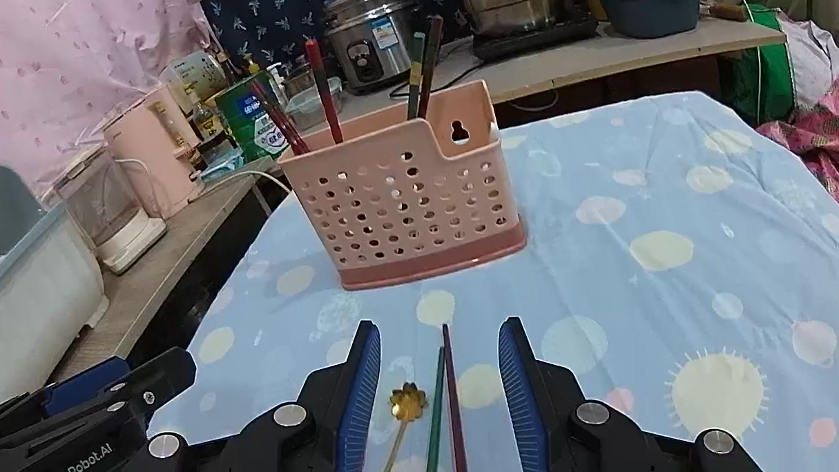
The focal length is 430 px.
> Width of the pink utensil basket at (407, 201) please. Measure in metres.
In reality, the pink utensil basket at (407, 201) is 0.179 metres wide.
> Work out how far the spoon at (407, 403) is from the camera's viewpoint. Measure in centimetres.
The depth of the spoon at (407, 403) is 27.8 centimetres.
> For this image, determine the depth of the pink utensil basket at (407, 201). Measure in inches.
Seen from the camera, the pink utensil basket at (407, 201) lies at a depth of 14.0 inches.
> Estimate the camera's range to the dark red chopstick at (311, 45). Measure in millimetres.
The z-distance from the camera to the dark red chopstick at (311, 45) is 256 millimetres.
